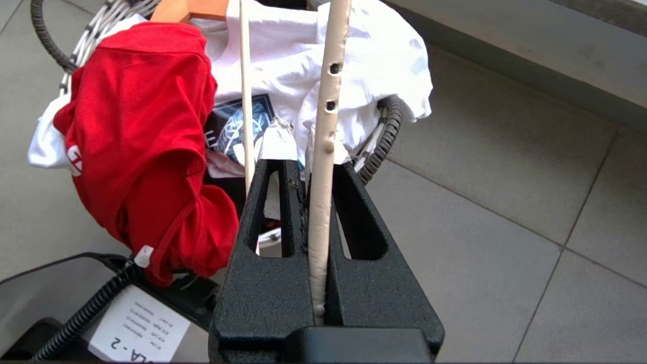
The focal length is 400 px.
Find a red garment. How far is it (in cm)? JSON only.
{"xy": [131, 120], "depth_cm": 35.5}
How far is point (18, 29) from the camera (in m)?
0.895
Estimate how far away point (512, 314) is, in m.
0.654
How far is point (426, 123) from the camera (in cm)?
73.0
